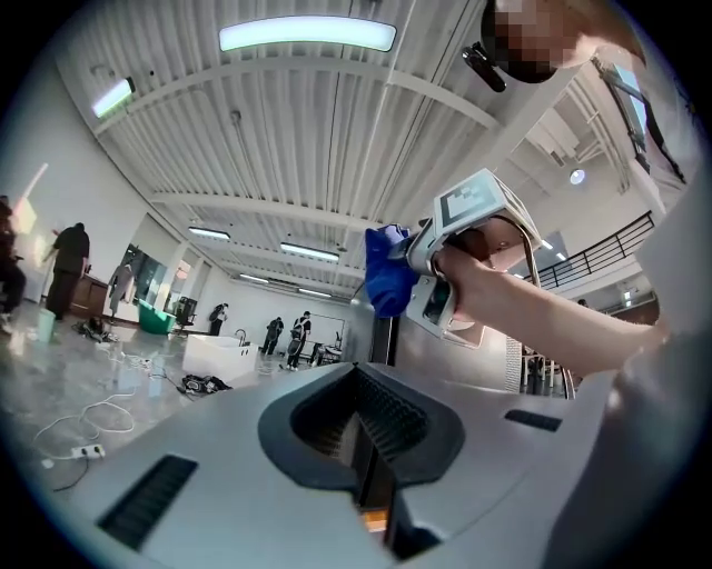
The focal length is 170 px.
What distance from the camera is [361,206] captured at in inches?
94.27

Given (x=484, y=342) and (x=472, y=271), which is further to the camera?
(x=484, y=342)

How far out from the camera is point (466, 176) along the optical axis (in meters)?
1.406

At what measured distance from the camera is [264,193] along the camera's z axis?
7.669ft

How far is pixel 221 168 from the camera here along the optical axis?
1.827 meters

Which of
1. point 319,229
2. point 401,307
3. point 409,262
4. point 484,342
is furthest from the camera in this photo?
point 319,229

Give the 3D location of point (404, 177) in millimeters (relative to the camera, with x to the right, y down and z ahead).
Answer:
(609, -1260, 1802)

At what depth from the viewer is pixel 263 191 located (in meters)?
2.288

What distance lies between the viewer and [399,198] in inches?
83.90

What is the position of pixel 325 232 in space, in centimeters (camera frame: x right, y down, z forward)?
(-55.5, -94.0, 317.1)

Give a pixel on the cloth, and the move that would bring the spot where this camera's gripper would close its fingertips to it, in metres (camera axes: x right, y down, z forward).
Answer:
[389, 267], offset (0.046, -0.074, 0.137)

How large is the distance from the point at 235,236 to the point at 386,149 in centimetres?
403.1

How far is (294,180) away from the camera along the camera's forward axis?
6.764ft

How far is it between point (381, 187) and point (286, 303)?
4.266m

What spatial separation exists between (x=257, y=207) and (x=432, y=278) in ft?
10.041

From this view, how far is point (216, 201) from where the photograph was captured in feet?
7.654

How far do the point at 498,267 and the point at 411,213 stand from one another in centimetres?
251.8

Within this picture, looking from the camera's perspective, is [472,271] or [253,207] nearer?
[472,271]
